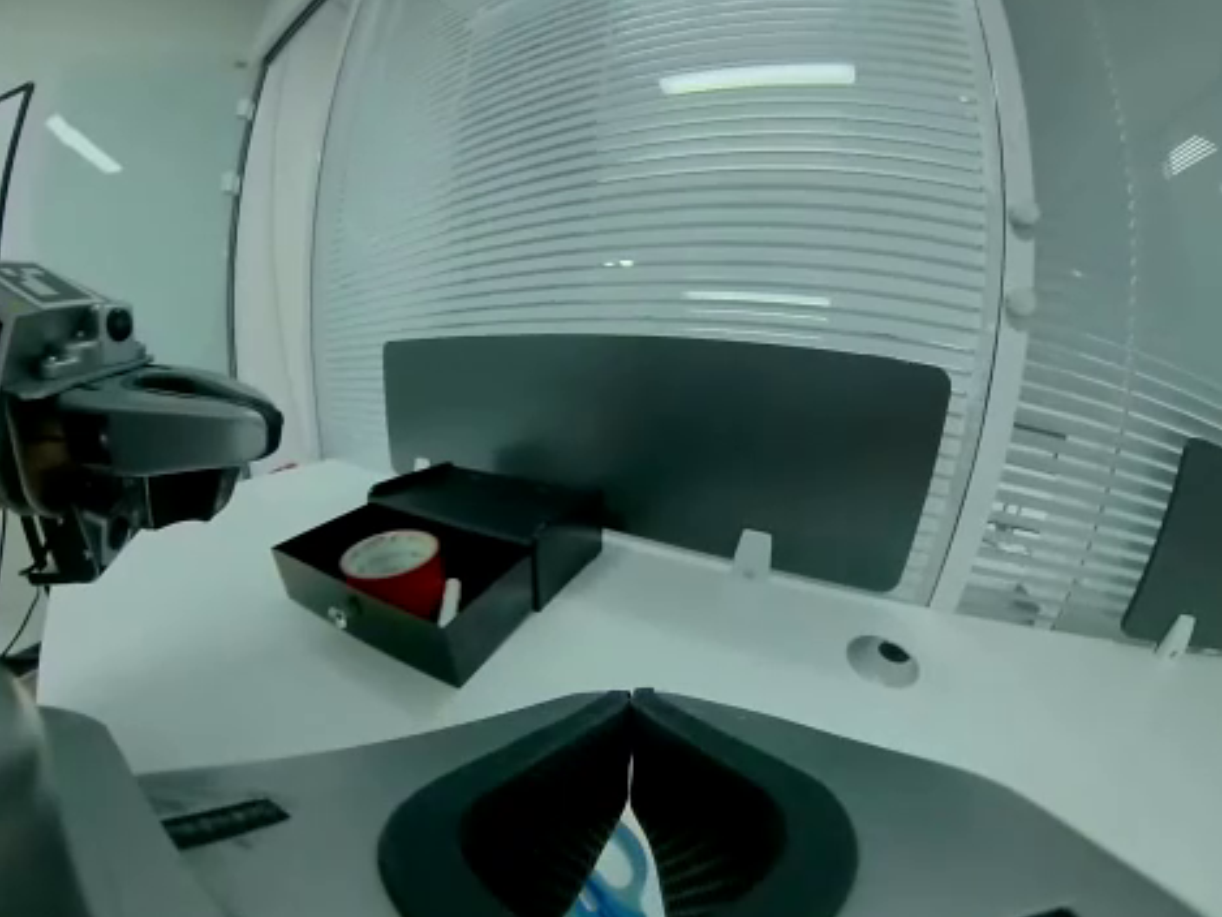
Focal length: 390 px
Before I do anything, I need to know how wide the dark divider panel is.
0.232 m
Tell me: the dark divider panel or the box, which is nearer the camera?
the box
